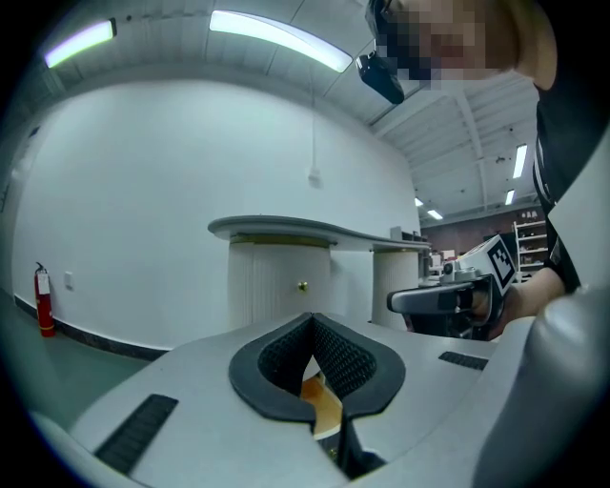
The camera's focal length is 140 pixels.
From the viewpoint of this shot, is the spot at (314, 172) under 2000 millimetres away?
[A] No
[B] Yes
B
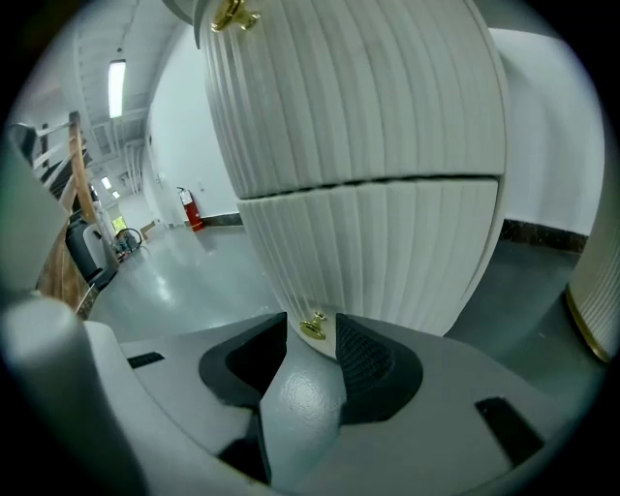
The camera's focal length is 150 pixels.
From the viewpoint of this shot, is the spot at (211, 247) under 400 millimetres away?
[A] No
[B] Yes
A
